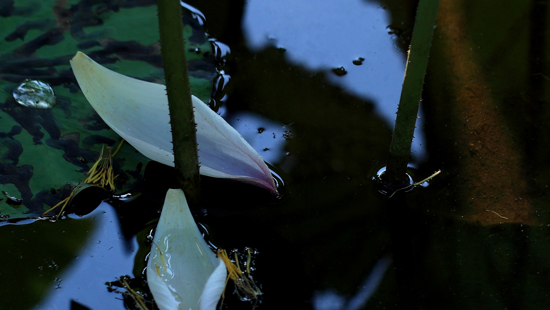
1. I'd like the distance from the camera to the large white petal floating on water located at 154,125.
28.3 cm.
